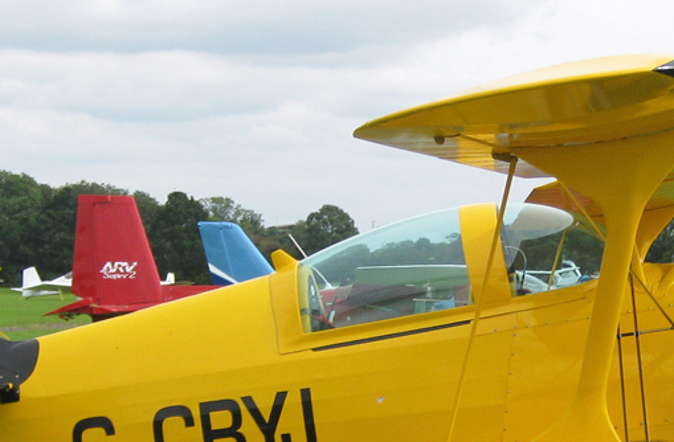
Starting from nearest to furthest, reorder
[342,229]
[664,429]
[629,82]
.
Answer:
[629,82] < [664,429] < [342,229]

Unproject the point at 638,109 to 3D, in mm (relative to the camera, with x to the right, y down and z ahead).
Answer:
(1253, -461, 4039)

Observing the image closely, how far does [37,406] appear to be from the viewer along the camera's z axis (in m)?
5.63

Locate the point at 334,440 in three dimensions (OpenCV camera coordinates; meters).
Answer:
(-0.01, 1.16, 5.09)

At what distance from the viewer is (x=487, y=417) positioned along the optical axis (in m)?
4.88

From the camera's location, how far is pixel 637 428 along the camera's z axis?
4766 millimetres

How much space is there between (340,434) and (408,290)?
0.84 meters

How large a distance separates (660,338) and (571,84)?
176 cm

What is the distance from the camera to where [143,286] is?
25.2 meters

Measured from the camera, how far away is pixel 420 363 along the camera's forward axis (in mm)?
5036

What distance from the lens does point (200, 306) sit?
5.57m

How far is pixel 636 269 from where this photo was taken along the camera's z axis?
4793 millimetres

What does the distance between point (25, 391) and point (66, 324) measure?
29065 millimetres

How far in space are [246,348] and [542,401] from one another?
5.31 feet

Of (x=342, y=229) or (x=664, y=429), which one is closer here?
(x=664, y=429)

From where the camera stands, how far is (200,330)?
5.48 m

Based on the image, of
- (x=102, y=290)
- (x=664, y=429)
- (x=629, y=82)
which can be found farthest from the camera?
(x=102, y=290)

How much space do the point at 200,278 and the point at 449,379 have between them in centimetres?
6814

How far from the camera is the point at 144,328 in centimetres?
561

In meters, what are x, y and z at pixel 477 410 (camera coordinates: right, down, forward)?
(0.72, 0.97, 4.90)

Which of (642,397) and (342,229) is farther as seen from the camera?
(342,229)

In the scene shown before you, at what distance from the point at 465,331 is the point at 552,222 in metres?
0.78

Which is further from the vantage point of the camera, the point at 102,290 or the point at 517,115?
the point at 102,290
